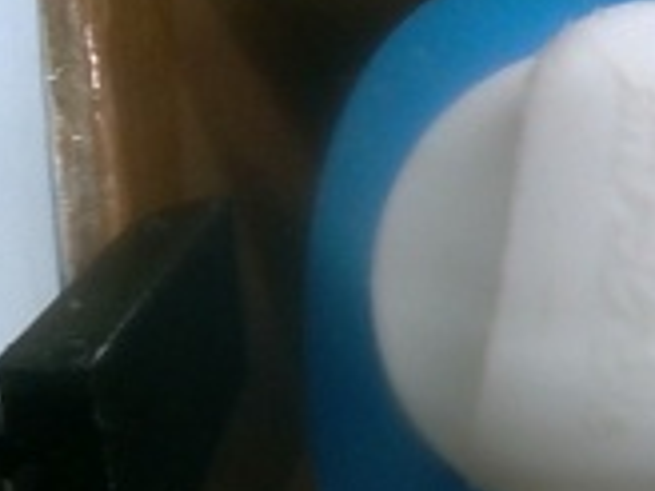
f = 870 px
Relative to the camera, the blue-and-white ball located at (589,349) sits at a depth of 4.4 cm.
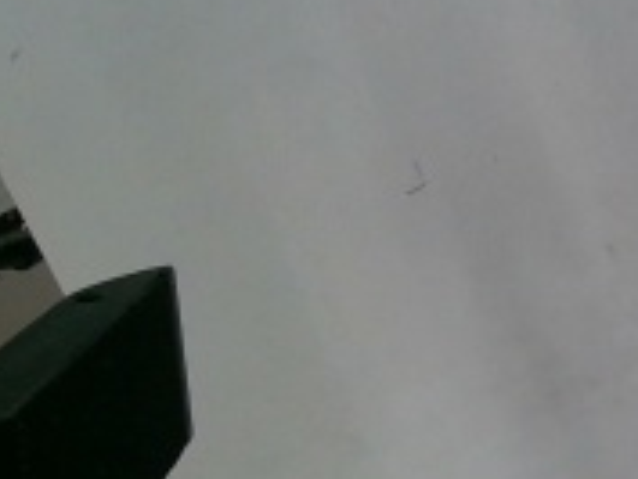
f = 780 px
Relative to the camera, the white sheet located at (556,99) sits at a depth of 19.3 cm.
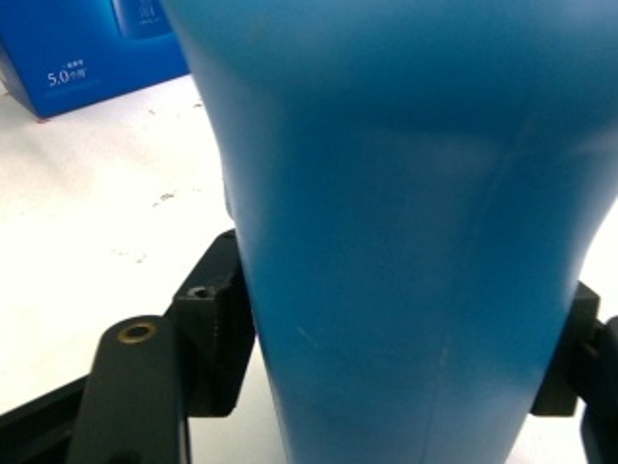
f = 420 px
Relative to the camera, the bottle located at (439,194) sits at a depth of 4.5 cm.
